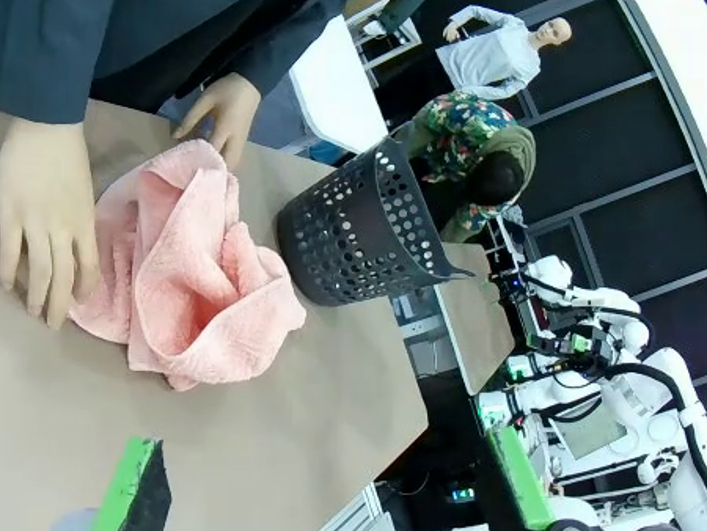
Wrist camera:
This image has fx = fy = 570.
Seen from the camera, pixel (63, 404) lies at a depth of 44.3 cm.
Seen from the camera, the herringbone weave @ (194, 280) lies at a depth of 53.8 cm.
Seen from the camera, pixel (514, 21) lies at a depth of 303.7 cm.
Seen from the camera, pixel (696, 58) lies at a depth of 402.0 cm.
